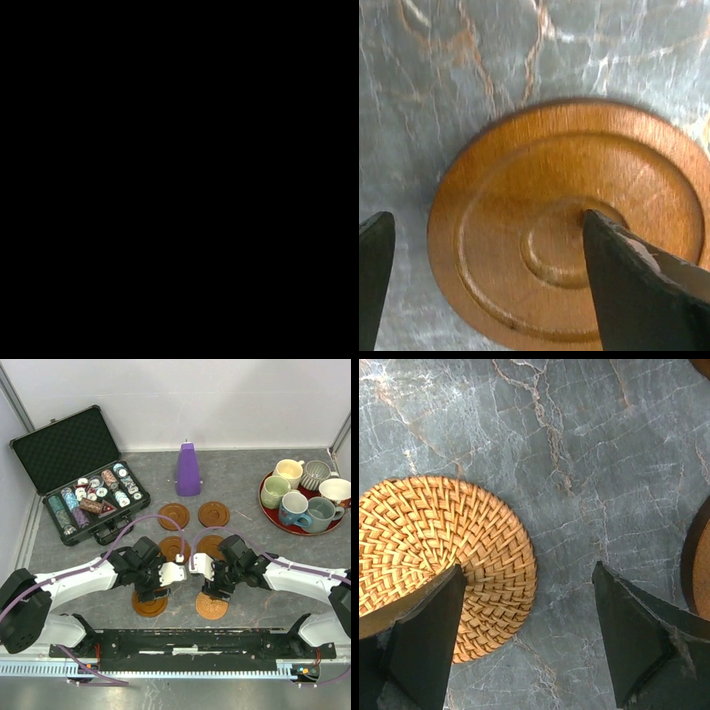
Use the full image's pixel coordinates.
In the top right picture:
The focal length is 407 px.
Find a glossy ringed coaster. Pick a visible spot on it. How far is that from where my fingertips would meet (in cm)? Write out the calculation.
Where the fingertips would meet: pixel (486, 221), depth ≈ 14.9 cm
Glossy ringed coaster: pixel (529, 188), depth ≈ 14.5 cm
Forward = object depth - fingertip depth = 14.5 - 14.9 = -0.4 cm
Right of the fingertips ≈ 1.5 cm
Down from the fingertips ≈ -1.2 cm
Distance = √(forward² + right² + down²) = √((-0.4)² + 1.5² + (-1.2)²) = 2.0 cm
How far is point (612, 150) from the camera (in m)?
0.14
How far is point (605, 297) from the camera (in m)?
0.12
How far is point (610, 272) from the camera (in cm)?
11.7
